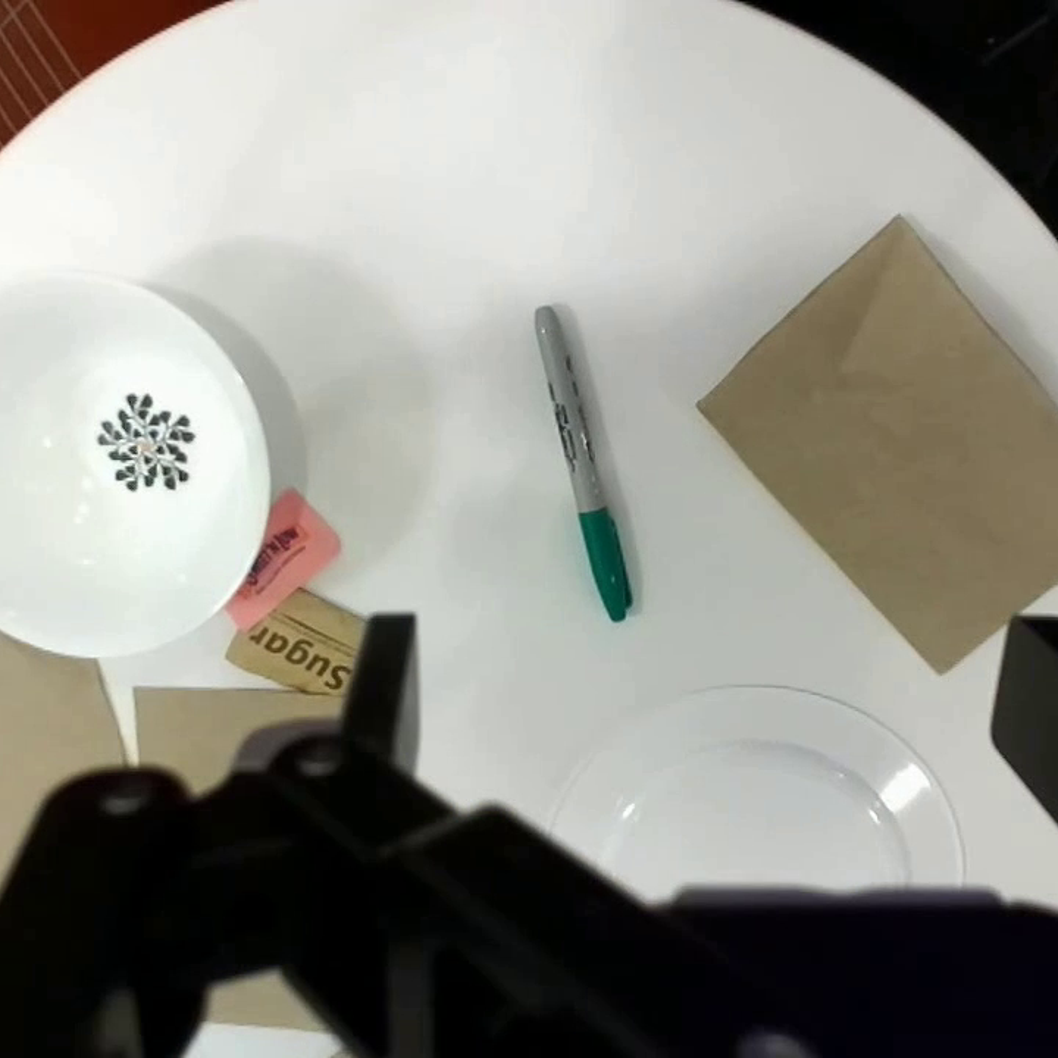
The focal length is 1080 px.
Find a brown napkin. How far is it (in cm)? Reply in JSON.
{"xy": [882, 409], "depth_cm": 43.9}
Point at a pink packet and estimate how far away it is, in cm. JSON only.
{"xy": [300, 541], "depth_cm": 47.2}
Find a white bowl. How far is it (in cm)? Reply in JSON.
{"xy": [91, 553], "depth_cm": 47.0}
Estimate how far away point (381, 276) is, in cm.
44.8
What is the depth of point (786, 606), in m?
0.467
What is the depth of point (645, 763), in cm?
49.0
